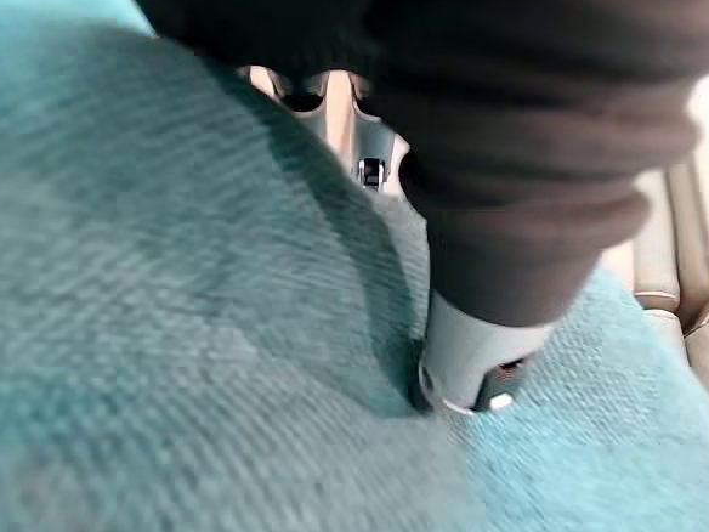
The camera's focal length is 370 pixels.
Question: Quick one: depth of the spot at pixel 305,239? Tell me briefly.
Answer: Relative to the camera, the spot at pixel 305,239 sits at a depth of 99 mm.

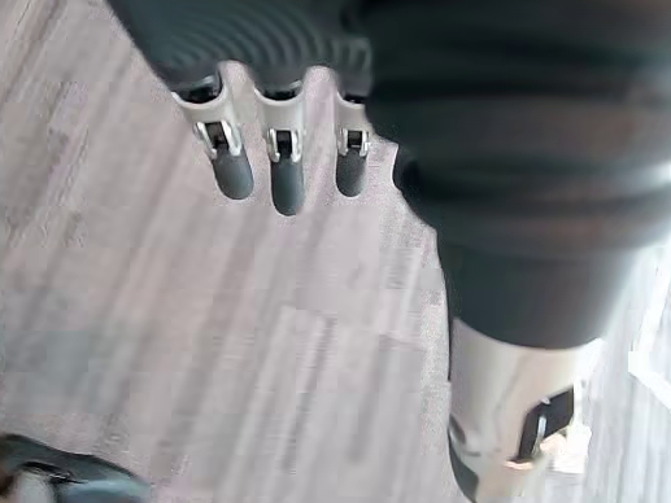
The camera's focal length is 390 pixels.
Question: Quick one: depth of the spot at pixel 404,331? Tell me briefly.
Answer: Relative to the camera, the spot at pixel 404,331 sits at a depth of 697 mm.

